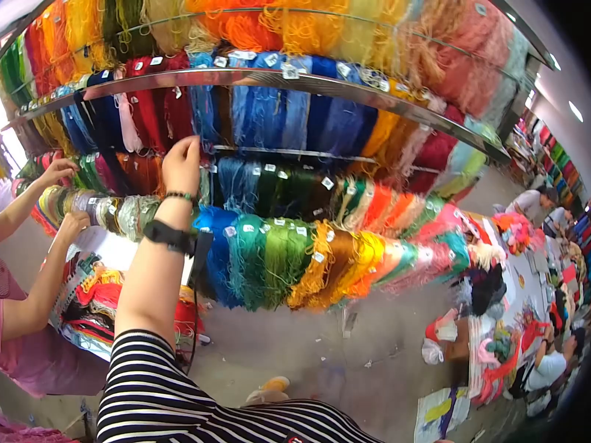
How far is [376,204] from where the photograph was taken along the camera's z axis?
62.4cm

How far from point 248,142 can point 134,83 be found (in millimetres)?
661

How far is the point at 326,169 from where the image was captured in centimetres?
56.9

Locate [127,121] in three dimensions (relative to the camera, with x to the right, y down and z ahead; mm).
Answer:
(-422, -263, 423)

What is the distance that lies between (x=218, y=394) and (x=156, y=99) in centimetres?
148.9

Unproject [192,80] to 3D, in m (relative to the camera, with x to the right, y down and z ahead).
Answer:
(-0.767, -1.119, 1.392)

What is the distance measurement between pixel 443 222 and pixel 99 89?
4.671 ft

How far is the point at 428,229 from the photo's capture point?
0.652 meters

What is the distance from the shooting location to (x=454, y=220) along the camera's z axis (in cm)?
59.1

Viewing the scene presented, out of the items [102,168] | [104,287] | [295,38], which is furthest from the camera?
[102,168]

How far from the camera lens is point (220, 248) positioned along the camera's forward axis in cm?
50.7

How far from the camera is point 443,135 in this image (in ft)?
1.390

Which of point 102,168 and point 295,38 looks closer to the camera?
point 295,38

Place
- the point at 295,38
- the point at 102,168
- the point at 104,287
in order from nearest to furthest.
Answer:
the point at 295,38, the point at 104,287, the point at 102,168

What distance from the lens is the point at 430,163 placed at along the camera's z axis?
1.568ft

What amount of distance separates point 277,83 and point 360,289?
664 mm

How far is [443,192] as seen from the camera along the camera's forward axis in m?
0.592

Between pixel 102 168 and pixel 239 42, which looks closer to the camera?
pixel 239 42

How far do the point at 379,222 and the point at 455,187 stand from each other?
270 mm

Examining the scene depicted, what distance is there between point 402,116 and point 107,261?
0.838 metres

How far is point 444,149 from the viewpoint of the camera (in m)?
0.444

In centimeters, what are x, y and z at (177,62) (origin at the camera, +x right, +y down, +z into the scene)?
(-22.0, -31.5, 31.8)

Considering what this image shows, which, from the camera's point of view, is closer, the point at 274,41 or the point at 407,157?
the point at 274,41
